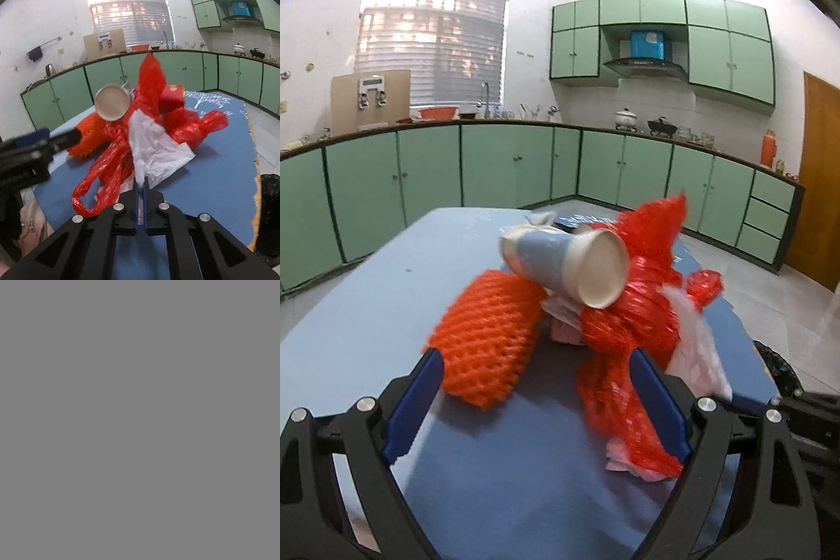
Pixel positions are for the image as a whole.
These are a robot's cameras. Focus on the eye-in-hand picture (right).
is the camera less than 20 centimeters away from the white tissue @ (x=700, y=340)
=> yes
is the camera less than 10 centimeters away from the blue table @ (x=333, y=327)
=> no
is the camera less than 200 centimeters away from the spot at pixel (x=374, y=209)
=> yes
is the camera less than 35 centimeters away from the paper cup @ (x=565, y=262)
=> yes
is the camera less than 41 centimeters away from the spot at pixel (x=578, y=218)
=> no
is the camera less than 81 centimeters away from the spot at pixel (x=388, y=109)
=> no
